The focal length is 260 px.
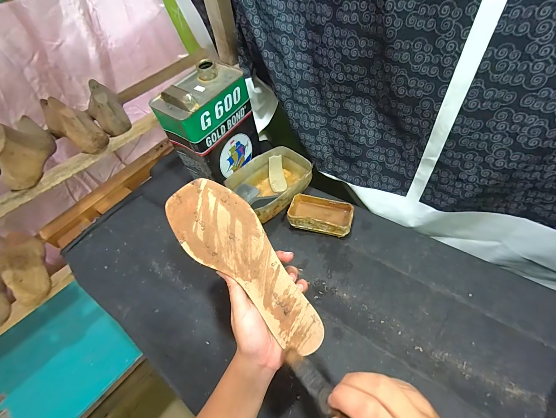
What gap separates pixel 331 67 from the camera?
0.549m

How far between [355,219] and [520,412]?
14.27 inches

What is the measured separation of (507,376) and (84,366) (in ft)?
2.996

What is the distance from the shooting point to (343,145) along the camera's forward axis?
64.4 centimetres

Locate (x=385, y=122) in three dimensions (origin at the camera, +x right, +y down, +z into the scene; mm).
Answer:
(235, -188, 563)

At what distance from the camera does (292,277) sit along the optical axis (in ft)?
0.971

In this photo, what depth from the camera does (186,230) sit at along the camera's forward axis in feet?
0.990

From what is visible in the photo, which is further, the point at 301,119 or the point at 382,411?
the point at 301,119

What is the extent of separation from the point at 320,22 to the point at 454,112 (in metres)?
0.310

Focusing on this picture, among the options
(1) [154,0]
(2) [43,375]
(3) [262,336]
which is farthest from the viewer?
(1) [154,0]

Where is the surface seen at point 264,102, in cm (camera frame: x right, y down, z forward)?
(-3.8, -30.3, 73.6)

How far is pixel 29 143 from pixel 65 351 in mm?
570

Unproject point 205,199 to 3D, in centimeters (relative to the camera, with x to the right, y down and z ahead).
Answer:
(-8.7, -1.1, 30.9)

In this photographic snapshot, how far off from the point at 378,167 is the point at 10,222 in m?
1.092

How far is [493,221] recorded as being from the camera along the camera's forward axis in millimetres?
598

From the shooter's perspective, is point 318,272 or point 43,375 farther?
point 43,375

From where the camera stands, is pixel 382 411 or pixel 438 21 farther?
pixel 438 21

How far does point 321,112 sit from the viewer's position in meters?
0.638

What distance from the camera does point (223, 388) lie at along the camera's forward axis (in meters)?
0.285

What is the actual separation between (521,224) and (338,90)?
0.501m

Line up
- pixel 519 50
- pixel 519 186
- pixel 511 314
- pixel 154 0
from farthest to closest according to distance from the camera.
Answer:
pixel 154 0, pixel 519 186, pixel 511 314, pixel 519 50

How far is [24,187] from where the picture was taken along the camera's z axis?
0.438 metres

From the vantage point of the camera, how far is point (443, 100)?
1.480 ft
